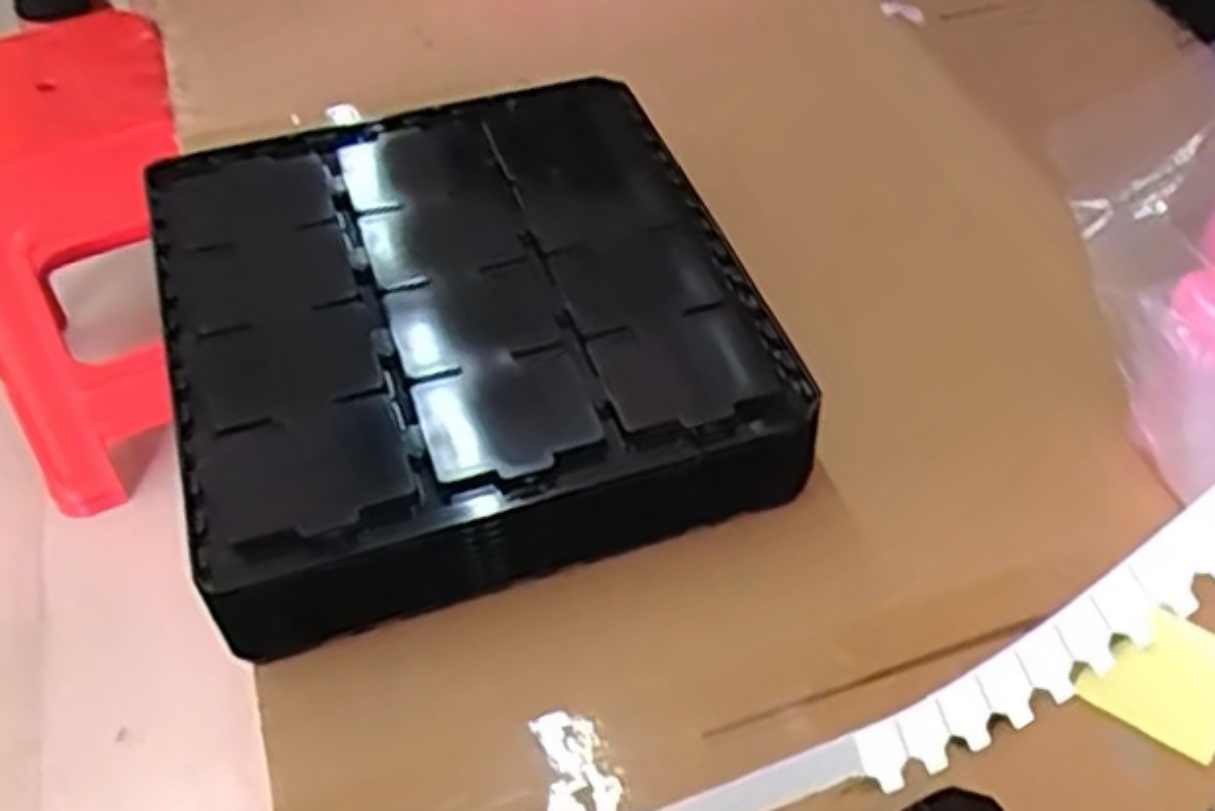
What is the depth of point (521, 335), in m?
0.724
